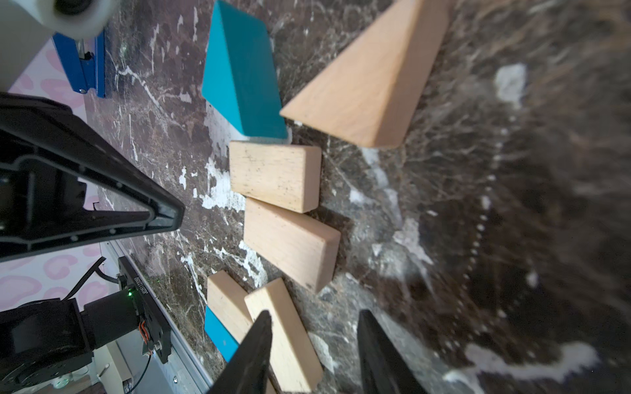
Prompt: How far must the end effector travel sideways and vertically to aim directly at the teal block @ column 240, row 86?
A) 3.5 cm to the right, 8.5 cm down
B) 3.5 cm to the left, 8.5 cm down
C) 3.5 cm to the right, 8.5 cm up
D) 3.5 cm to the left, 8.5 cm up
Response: D

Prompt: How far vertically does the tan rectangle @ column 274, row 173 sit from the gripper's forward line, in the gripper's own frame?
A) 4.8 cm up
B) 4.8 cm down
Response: A

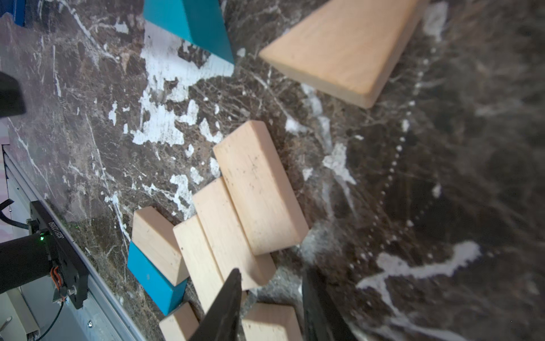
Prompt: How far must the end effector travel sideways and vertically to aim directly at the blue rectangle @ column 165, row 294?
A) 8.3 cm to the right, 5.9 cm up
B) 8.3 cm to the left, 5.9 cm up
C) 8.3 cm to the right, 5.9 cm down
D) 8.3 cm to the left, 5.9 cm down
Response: D

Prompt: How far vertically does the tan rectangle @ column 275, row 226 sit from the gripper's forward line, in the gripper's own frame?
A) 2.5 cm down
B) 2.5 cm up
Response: B

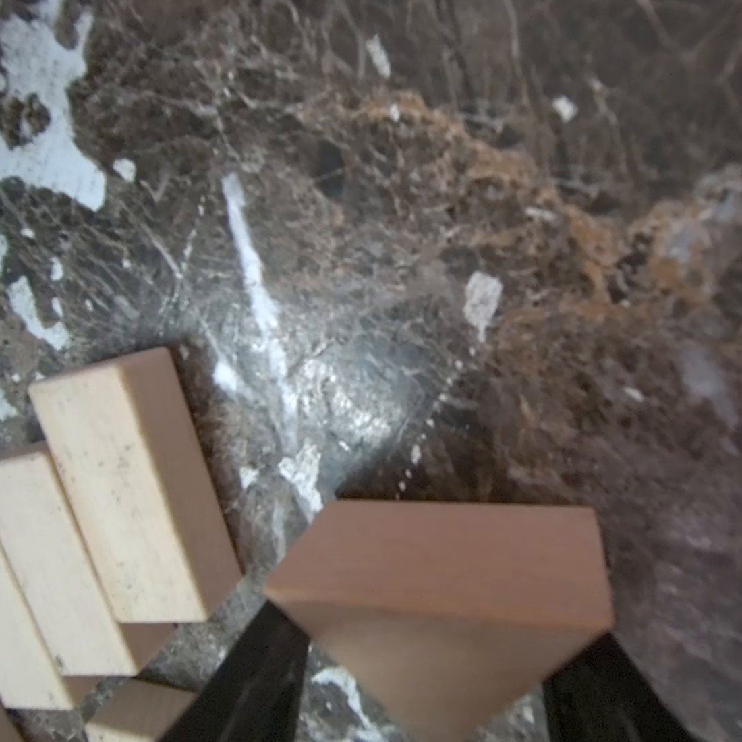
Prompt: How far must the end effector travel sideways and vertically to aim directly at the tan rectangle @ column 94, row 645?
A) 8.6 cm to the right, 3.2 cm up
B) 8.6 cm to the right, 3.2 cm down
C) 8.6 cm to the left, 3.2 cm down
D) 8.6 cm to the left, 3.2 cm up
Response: C

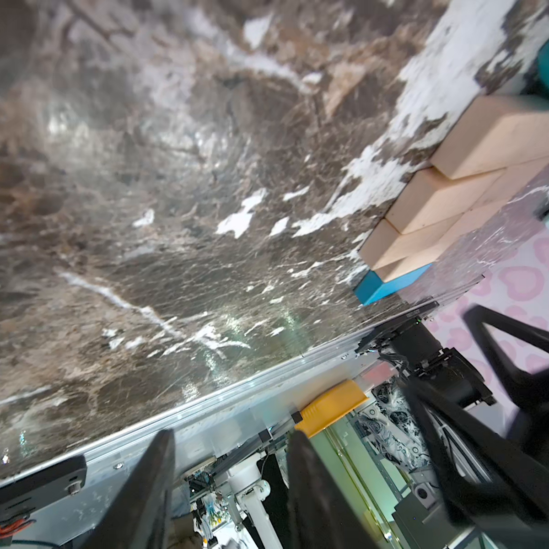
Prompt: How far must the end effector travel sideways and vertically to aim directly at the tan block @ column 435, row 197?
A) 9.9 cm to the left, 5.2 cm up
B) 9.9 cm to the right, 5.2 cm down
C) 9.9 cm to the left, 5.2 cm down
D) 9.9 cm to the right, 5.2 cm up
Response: D

